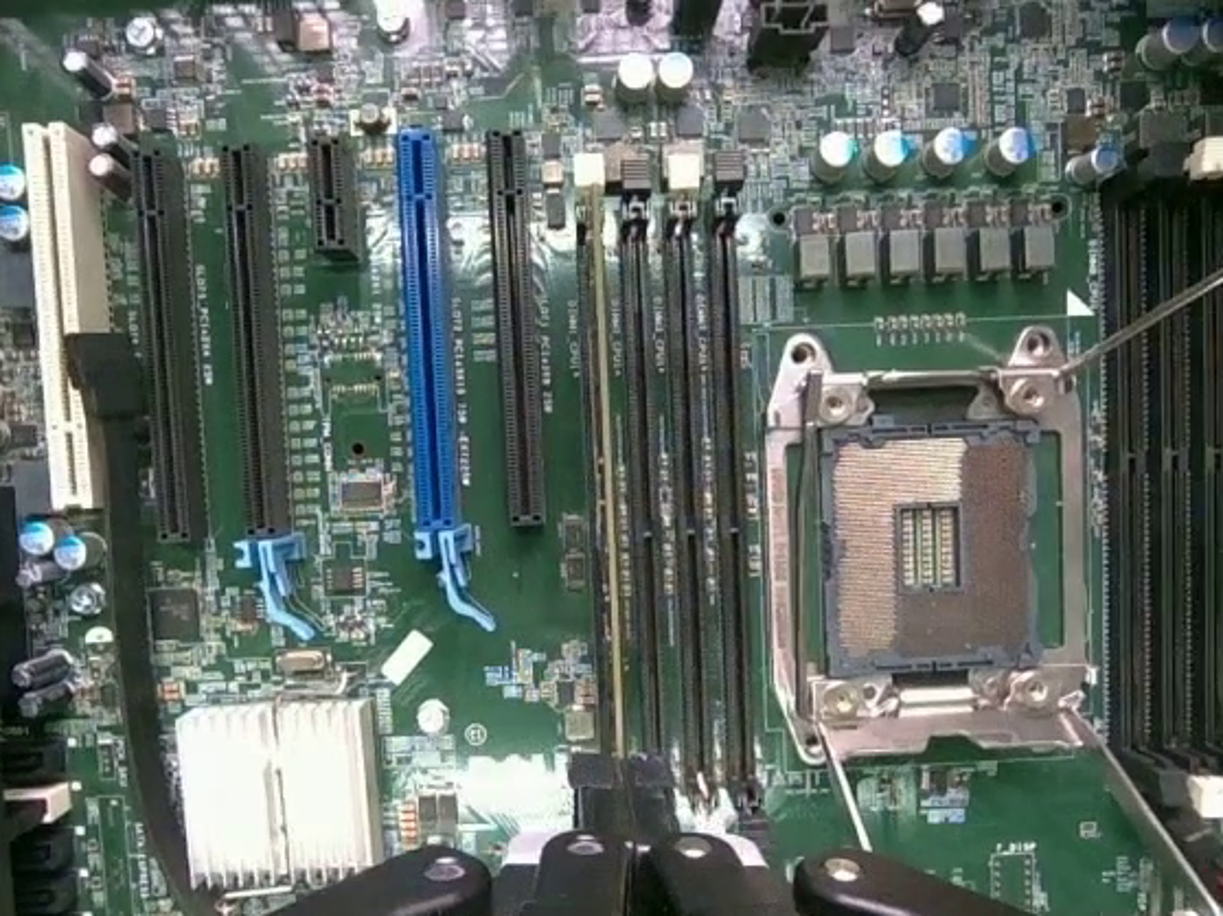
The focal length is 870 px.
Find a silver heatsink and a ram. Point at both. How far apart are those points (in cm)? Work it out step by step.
Silver heatsink: pixel (277, 781), depth ≈ 20.2 cm
Ram: pixel (603, 463), depth ≈ 20.6 cm
Difference in the image plane ≈ 10.7 cm
Depth difference = 20.6 - 20.2 = 0.4 cm
Distance = √(difference in the image plane² + depth difference²) = √(10.7² + 0.4²) = 10.7 cm
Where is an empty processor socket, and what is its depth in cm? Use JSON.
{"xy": [928, 544], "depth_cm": 20.6}
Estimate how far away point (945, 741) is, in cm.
21.0
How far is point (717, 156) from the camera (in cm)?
18.5
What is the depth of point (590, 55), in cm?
20.2
